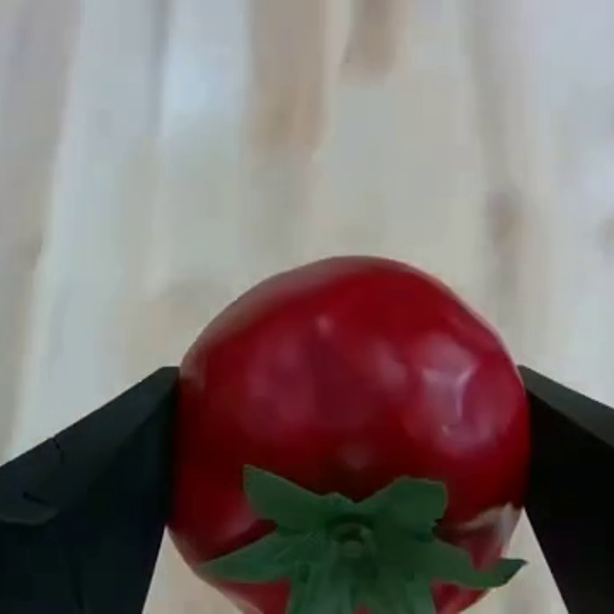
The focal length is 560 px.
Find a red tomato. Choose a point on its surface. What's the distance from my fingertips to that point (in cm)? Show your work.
Where the fingertips would meet: pixel (355, 397), depth ≈ 10.9 cm
Red tomato: pixel (348, 428), depth ≈ 7.9 cm
Ahead = object depth − fingertip depth = 7.9 − 10.9 = -3.0 cm
Right of the fingertips ≈ -0.4 cm
Down from the fingertips ≈ -0.1 cm
Straight-line distance = √(ahead² + right² + down²) = √((-3.0)² + (-0.4)² + (-0.1)²) = 3.0 cm
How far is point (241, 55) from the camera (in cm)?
29.9
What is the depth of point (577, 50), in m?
0.342
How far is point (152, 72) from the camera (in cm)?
28.7
